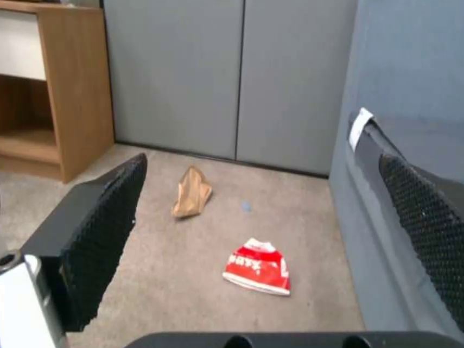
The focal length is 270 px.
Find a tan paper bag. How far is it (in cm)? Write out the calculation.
Location: (192, 191)
Endpoints: (178, 218), (203, 174)
Size in the image = √((203 − 178)² + (218 − 174)²) = 51 px
True size ≈ 18.5 cm
Depth = focal length × true size / size in the image = 270 × 18.5 / 51 = 97.9 cm
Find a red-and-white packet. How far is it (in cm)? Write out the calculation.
Location: (258, 266)
Endpoints: (228, 258), (288, 272)
Size in the image = √((288 − 228)² + (272 − 258)²) = 62 px
True size ≈ 16.0 cm
Depth = focal length × true size / size in the image = 270 × 16.0 / 62 = 69.7 cm
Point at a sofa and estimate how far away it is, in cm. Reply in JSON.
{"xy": [423, 72], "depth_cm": 82.5}
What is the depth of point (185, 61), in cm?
112.2
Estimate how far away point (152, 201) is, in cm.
92.8
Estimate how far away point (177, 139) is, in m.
1.23
